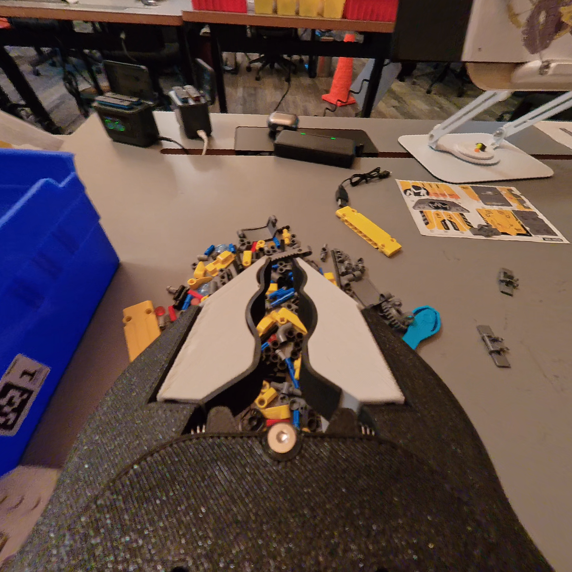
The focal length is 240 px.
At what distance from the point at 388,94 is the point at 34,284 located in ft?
13.001

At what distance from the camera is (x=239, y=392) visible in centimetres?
6.8

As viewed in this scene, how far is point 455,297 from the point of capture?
0.244m

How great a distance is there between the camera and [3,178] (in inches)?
7.09

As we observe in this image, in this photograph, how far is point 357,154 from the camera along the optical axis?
409 mm

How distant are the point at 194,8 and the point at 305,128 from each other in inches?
49.29

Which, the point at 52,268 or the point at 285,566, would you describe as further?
the point at 52,268

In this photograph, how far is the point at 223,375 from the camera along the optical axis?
69 millimetres

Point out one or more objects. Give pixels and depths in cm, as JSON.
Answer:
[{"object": "long yellow beam", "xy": [368, 230], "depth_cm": 28.7}, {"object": "sticker sheet", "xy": [476, 210], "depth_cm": 33.5}, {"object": "blue bin", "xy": [46, 247], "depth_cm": 15.5}]

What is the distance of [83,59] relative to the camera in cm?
212.8

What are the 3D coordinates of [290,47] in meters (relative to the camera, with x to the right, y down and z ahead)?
(0.022, -1.242, 1.250)

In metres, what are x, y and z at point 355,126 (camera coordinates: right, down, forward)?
(0.144, -0.328, 0.493)

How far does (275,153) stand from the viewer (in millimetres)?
394

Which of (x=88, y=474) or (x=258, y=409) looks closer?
(x=88, y=474)

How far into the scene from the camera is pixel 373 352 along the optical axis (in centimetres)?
7.7

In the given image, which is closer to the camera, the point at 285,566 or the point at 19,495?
the point at 285,566

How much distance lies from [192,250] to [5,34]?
2.020 m

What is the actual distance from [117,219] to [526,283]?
1.532ft
